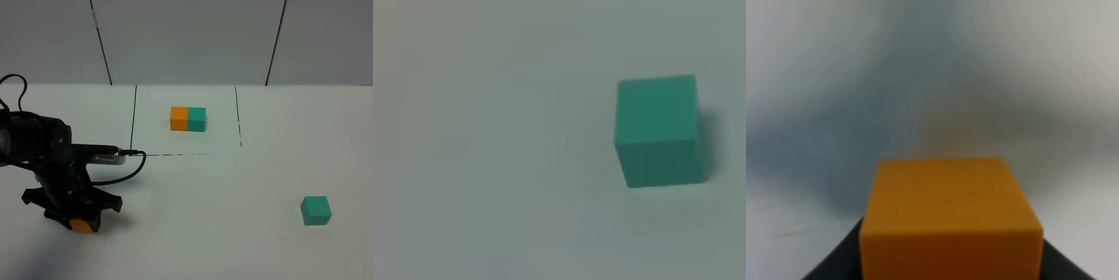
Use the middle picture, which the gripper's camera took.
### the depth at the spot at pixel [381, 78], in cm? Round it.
Maybe 53 cm.

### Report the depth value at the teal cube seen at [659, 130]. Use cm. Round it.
The camera is 40 cm from the teal cube seen at [659, 130].

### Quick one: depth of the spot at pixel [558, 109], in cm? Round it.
It's about 48 cm away.

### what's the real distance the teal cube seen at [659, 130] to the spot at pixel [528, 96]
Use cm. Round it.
About 11 cm.

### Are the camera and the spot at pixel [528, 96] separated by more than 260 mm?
yep

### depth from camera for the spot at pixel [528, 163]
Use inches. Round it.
The camera is 18 in from the spot at pixel [528, 163].

